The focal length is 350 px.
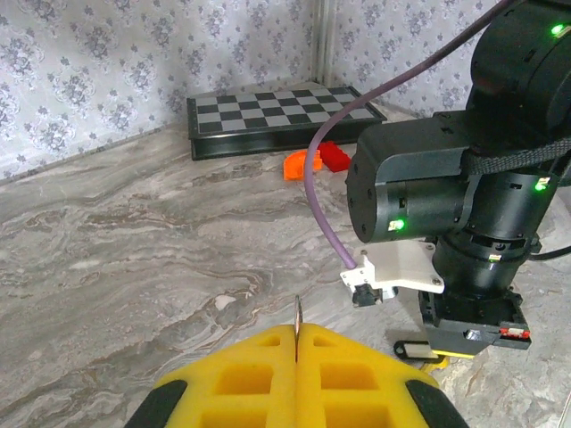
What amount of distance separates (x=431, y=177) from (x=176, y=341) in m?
0.277

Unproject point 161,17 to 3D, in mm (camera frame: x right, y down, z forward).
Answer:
(-232, -355, 624)

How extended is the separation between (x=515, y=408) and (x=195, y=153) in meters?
0.532

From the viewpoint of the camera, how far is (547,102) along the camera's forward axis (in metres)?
0.161

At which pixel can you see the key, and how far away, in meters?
(411, 348), 0.332 meters

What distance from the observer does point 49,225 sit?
464 mm

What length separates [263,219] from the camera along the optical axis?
48.0cm

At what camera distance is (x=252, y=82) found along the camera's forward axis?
83.5 centimetres

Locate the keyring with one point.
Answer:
(297, 312)

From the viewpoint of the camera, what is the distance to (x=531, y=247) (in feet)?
0.751

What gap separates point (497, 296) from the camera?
246 mm

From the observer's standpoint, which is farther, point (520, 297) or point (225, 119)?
point (225, 119)

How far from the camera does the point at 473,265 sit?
22.7 centimetres

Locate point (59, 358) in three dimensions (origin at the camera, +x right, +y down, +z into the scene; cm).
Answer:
(-21.5, 13.4, 32.2)

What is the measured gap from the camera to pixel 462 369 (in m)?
0.319

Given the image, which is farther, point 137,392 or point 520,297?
point 137,392

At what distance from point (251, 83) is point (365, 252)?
0.661m

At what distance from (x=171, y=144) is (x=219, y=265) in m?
0.320

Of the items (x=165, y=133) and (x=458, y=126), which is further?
(x=165, y=133)
